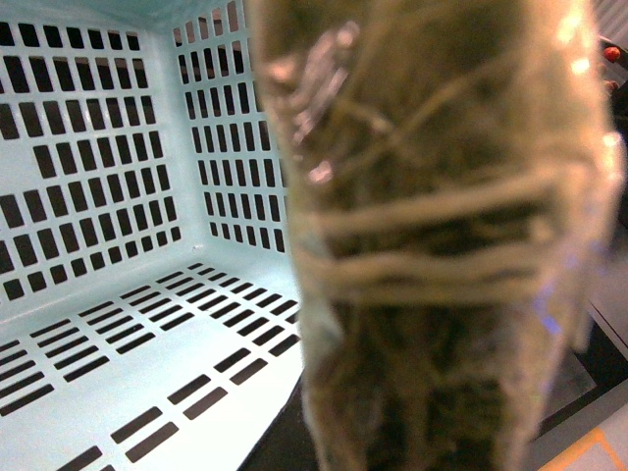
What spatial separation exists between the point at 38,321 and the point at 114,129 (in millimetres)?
152

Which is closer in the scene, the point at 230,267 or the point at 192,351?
the point at 192,351

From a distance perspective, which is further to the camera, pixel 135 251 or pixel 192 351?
pixel 135 251

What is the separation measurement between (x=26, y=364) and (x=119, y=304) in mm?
67

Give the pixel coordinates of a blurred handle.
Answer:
(433, 255)

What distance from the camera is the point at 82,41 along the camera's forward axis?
270 millimetres

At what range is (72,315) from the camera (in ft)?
0.939

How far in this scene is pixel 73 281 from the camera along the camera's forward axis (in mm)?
299

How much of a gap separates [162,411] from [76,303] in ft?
0.480

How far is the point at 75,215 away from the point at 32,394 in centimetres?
12.9

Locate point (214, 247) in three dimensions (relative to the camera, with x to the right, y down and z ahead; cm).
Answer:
(-9.2, 0.6, 36.2)

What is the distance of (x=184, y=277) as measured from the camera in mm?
327

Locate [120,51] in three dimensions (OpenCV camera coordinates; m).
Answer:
(-0.144, -0.141, 0.289)

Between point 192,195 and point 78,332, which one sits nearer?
point 78,332

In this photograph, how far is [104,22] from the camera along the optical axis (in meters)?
0.275

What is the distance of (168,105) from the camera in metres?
0.324

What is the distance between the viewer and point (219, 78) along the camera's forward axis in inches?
11.78

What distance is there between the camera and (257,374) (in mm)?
225
